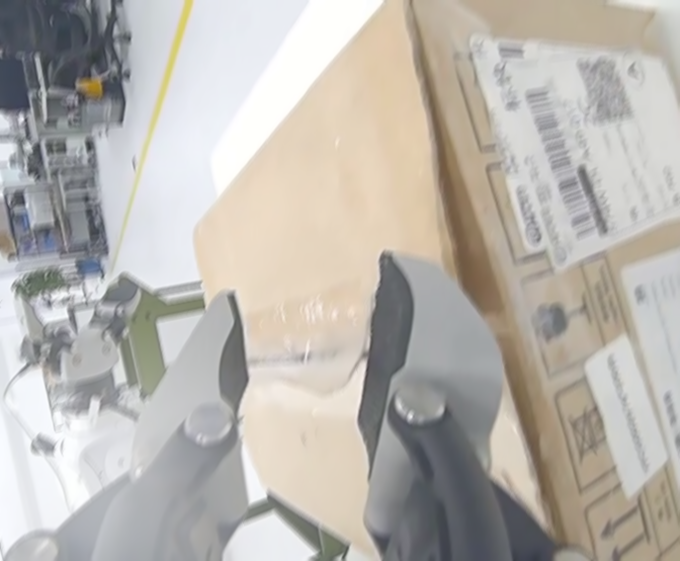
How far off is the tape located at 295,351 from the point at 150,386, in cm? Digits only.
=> 71.3
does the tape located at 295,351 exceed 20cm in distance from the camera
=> Yes.
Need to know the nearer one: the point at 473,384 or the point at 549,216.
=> point at 473,384
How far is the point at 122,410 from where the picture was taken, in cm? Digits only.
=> 54.7
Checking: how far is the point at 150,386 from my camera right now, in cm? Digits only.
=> 88.3
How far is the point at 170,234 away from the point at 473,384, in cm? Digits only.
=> 388.6
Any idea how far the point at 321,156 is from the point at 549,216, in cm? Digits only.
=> 9.8
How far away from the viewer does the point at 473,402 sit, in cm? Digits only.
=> 9.2
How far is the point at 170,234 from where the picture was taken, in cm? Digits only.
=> 370.9
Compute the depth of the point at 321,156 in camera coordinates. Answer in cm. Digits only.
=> 21.2
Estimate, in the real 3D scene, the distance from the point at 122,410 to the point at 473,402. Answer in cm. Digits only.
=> 55.2
